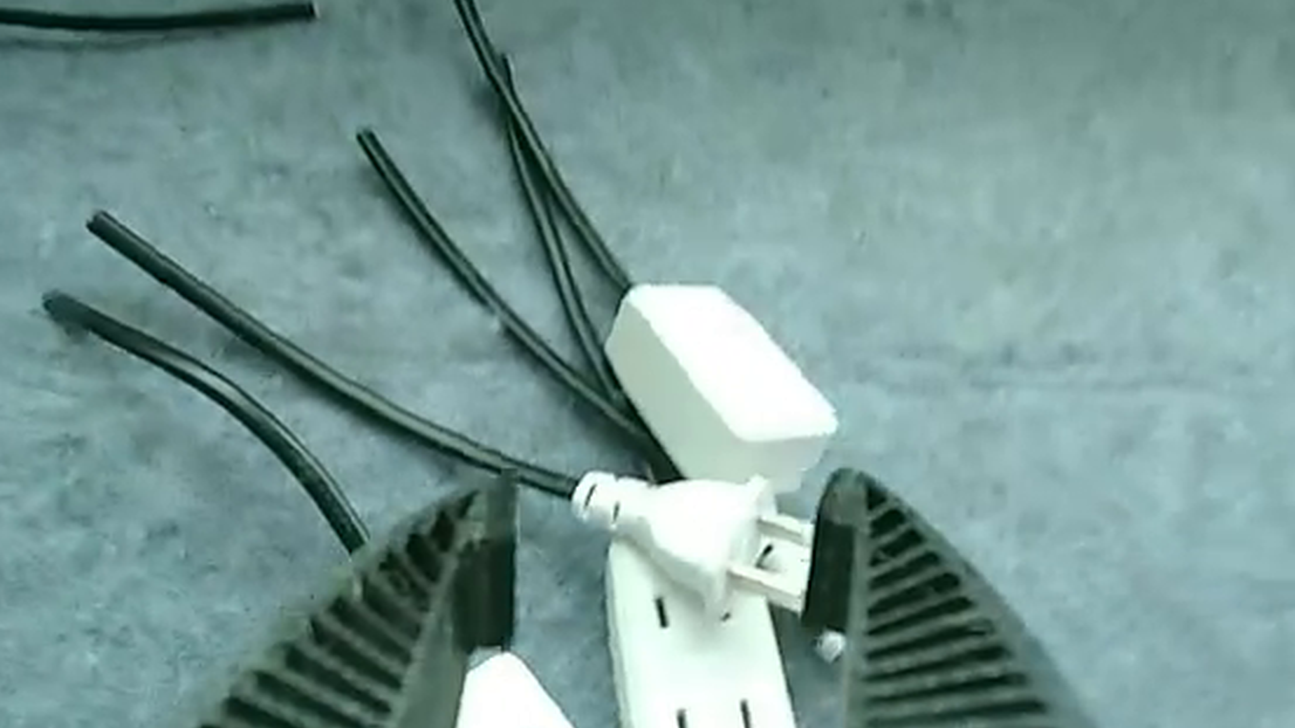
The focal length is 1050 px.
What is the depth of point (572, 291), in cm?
25.6
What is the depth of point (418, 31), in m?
0.295
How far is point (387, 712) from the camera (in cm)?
9.0
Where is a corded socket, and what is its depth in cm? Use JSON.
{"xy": [703, 691], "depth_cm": 19.7}
